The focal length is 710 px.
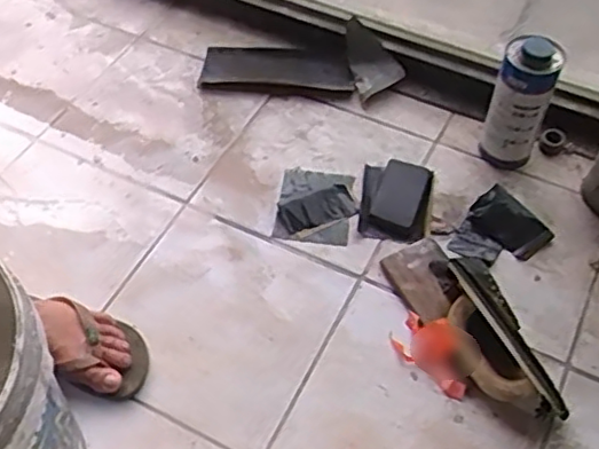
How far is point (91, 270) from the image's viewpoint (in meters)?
1.08

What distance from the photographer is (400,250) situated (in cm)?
108.3

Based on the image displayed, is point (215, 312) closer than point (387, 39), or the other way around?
point (215, 312)

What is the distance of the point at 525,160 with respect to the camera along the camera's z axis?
1.16 metres

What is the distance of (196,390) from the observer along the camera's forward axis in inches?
37.55

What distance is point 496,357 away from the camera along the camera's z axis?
3.041 ft

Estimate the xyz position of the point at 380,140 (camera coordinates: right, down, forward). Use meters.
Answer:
(0.143, -0.148, 1.243)

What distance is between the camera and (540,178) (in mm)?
1155

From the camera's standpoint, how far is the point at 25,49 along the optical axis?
145.6 cm

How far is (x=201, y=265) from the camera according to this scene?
1.09 m

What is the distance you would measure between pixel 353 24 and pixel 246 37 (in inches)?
8.56

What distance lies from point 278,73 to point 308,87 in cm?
7.1

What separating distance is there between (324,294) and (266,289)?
8.9 cm

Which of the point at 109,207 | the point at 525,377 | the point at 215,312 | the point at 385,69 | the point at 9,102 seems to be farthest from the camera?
the point at 9,102

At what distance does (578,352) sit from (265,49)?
798 mm

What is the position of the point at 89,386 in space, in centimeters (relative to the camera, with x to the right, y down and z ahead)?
(-27.8, 21.5, 93.7)

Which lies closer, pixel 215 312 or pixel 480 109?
pixel 215 312

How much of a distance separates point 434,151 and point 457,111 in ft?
0.36

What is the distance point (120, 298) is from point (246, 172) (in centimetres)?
31.5

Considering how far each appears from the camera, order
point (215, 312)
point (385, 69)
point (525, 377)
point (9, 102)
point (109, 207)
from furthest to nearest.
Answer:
point (9, 102)
point (385, 69)
point (109, 207)
point (215, 312)
point (525, 377)

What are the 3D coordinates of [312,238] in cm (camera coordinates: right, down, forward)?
(2.0, 2.2, 110.6)

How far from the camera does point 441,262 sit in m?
1.03

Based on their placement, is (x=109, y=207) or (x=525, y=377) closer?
(x=525, y=377)
